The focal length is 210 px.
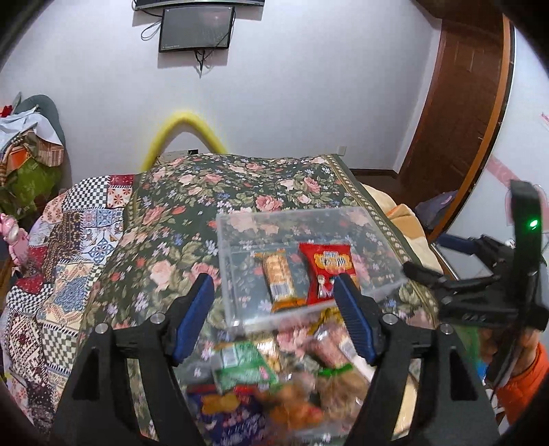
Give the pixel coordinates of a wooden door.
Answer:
(460, 113)

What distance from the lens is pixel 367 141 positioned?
1705mm

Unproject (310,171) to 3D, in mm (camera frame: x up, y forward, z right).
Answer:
(144, 591, 101)

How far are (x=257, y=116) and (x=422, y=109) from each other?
1.659 m

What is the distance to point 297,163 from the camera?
0.670 m

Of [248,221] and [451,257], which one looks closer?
[248,221]

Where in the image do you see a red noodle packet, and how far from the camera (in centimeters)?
(326,264), 30.9 centimeters

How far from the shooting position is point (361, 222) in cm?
35.5

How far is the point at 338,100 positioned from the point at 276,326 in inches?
62.52

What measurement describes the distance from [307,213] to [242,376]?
24.6 centimetres

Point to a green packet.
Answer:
(247, 367)

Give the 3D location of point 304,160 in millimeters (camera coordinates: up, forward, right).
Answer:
(201, 672, 98)

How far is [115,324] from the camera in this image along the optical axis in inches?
8.67

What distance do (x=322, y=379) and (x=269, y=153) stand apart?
1466 millimetres

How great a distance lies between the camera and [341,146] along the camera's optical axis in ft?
5.449

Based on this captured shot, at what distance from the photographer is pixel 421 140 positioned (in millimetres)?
1629

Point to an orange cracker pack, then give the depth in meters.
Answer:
[278, 278], 0.285 meters

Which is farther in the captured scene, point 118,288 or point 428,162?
point 428,162

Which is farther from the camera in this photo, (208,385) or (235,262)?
(235,262)

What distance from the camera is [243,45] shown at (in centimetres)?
89.5

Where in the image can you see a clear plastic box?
[292,214]

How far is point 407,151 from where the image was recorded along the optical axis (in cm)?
183.3

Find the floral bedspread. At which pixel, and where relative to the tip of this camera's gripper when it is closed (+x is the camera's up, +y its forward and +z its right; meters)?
(213, 192), offset (0.096, 0.297, -0.129)
